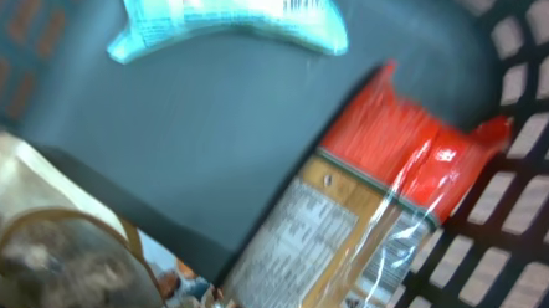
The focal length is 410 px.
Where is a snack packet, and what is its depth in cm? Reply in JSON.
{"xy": [291, 13], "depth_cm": 19.6}
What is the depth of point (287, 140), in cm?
23.8
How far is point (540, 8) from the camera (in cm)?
18.2
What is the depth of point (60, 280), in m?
0.219
